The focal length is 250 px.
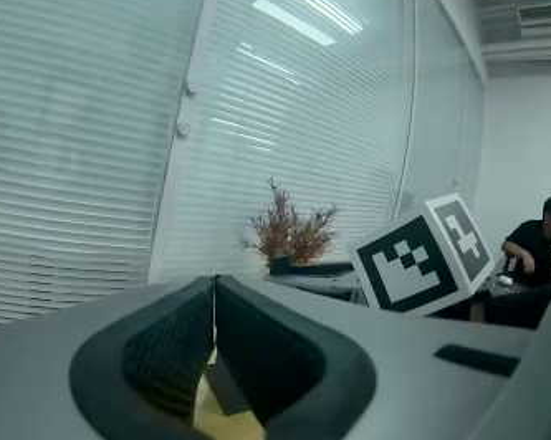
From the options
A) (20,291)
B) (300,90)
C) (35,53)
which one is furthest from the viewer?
(300,90)

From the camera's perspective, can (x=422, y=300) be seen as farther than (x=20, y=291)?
No

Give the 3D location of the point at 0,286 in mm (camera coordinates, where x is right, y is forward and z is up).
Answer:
(-570, 358, -197)

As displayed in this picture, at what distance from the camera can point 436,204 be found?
0.17m

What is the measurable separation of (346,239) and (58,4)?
1.14m

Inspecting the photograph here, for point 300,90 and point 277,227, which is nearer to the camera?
point 277,227

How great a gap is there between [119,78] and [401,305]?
1.823ft

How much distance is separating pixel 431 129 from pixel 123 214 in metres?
1.58

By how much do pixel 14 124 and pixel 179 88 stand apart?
35.7cm

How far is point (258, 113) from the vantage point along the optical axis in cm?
60.0

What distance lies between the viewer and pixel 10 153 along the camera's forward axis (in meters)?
0.30

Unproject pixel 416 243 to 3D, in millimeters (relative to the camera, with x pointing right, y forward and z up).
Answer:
(90, 162, -18)

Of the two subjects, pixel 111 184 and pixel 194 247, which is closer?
pixel 111 184

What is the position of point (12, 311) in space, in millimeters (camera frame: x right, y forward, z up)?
(-567, 388, -262)

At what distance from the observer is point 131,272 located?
539 millimetres

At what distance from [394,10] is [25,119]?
4.761 ft

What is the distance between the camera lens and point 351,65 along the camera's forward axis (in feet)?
2.55

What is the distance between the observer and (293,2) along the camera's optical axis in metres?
0.56

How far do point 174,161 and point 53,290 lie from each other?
41.2 cm

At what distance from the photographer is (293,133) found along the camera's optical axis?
69.2cm

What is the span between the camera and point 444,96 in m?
1.42

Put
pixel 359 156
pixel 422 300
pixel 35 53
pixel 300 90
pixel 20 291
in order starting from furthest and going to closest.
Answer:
pixel 359 156 → pixel 300 90 → pixel 20 291 → pixel 35 53 → pixel 422 300

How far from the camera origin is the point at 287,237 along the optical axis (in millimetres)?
594
